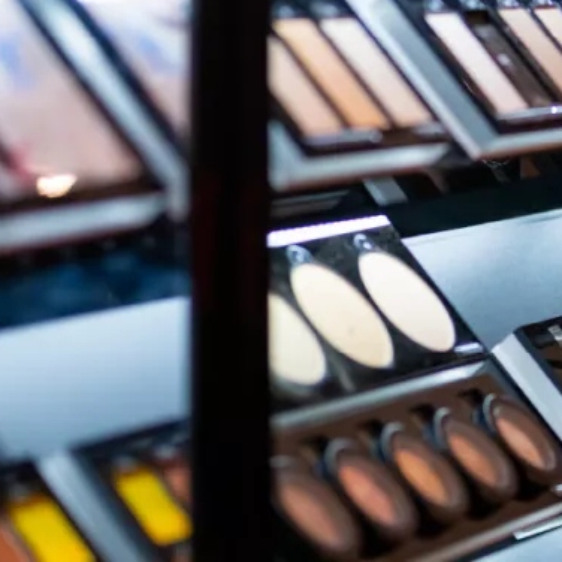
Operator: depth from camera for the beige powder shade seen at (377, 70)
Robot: The beige powder shade seen at (377, 70) sits about 104.2cm away.
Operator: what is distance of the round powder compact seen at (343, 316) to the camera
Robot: I'd estimate 106.0cm.
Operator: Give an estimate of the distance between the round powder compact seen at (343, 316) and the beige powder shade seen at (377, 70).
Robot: That's roughly 11.6cm.
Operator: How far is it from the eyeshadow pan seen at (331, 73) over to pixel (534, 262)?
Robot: Around 23.2cm.
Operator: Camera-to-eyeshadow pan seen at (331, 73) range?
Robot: Maybe 101.7cm.
